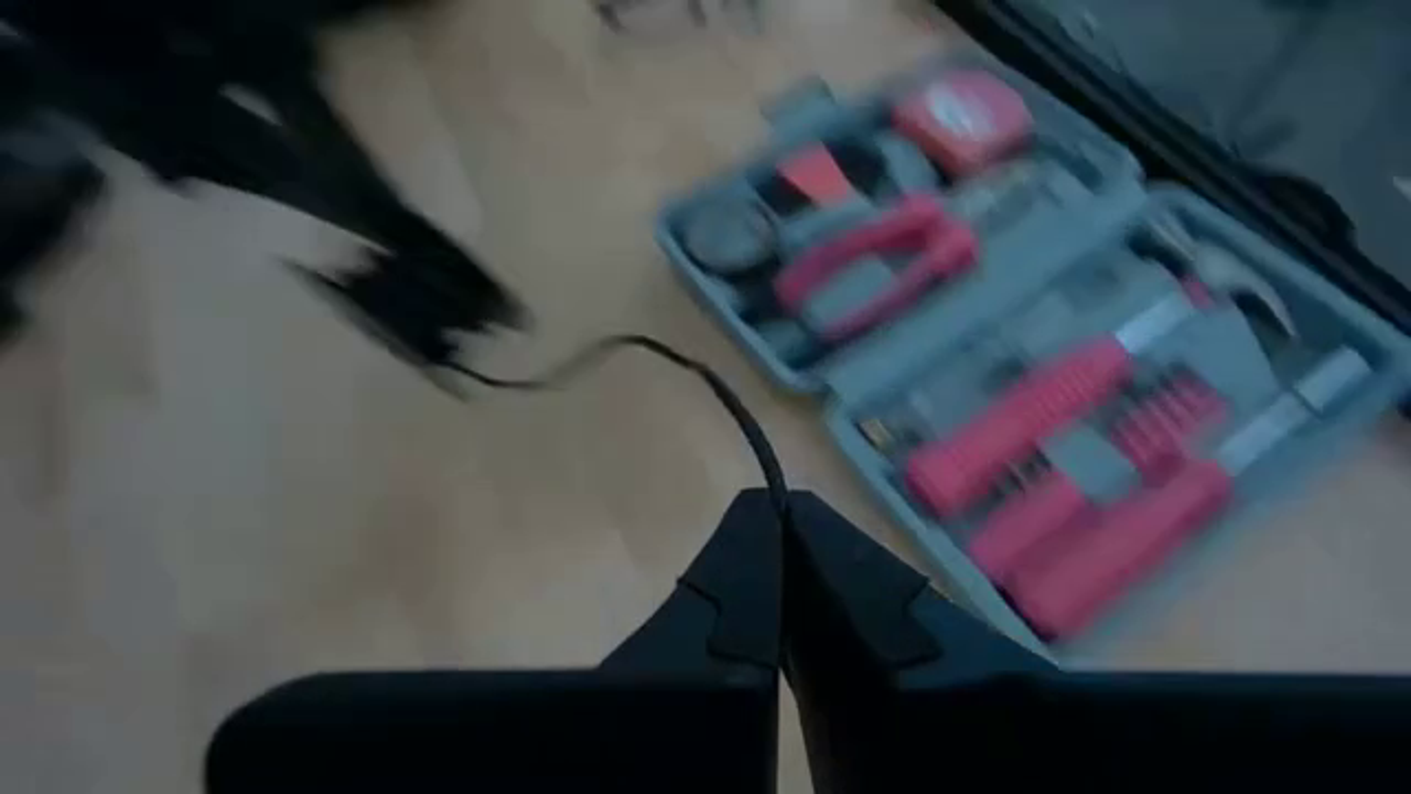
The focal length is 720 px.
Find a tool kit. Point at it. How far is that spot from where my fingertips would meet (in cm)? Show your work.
Where the fingertips would meet: at (778, 523), depth ≈ 10.9 cm
Tool kit: at (1085, 367), depth ≈ 28.1 cm
Ahead = object depth − fingertip depth = 28.1 − 10.9 = 17.2 cm
Right of the fingertips ≈ 13.8 cm
Down from the fingertips ≈ -3.2 cm
Total distance = √(ahead² + right² + down²) = √(17.2² + 13.8² + (-3.2)²) = 22.3 cm
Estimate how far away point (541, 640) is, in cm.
26.7
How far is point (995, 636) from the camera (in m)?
0.064
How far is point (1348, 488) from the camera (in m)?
0.271
